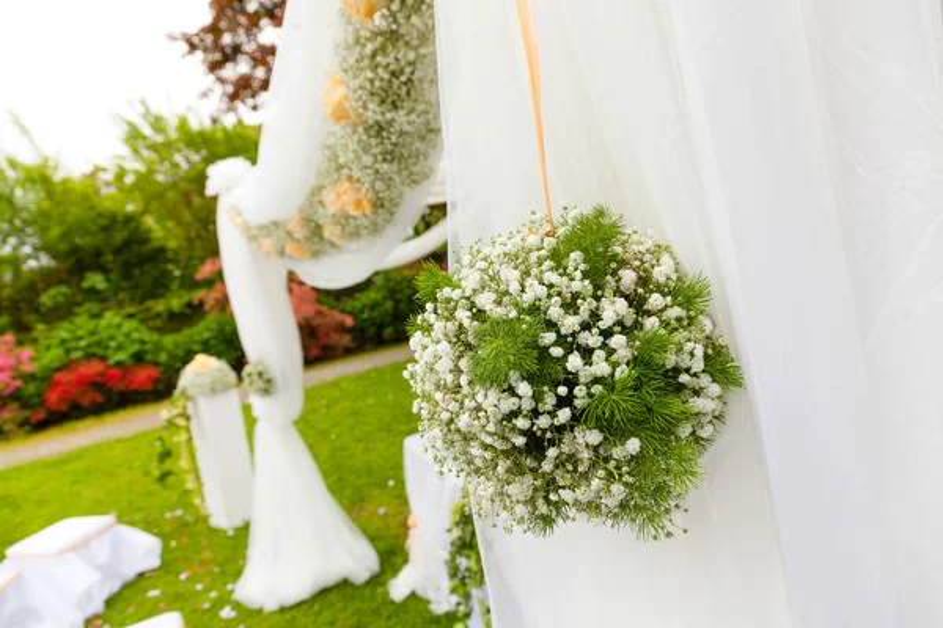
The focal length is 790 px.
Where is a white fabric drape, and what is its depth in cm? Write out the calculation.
Location: (283, 459)
Opposite edges: (223, 198), (308, 594)
Size in the image = sqrt((308 - 223)^2 + (594 - 198)^2) = 405 px
Real size: about 185.0 cm
Distance = focal length * real size / size in the image = 790 * 185.0 / 405 = 360.9 cm
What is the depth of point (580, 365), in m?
1.72
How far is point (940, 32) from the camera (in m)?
1.70
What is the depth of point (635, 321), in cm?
175.6
